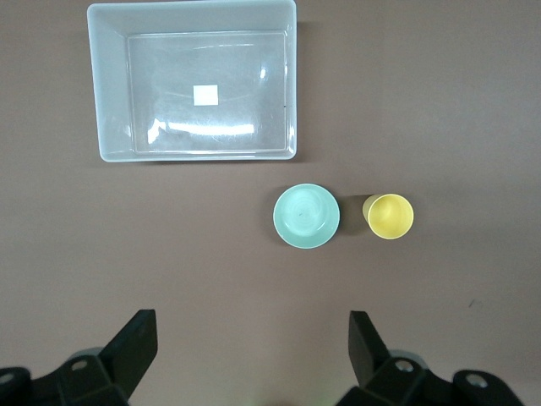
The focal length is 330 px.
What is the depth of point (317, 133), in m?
0.610
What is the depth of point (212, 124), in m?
0.614
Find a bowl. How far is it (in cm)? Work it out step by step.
Location: (305, 216)
Endpoints: (273, 216), (340, 216)
Size in pixels = 340 - 273 = 67 px
Physical size ~ 12.2 cm
Depth = focal length * physical size / size in pixels = 330 * 12.2 / 67 = 60.1 cm
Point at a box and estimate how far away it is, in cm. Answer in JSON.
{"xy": [194, 80], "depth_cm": 60.4}
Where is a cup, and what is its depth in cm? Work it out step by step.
Location: (389, 216)
Endpoints: (363, 216), (413, 216)
Size in pixels = 413 - 363 = 50 px
Physical size ~ 8.2 cm
Depth = focal length * physical size / size in pixels = 330 * 8.2 / 50 = 54.1 cm
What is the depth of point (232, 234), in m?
0.640
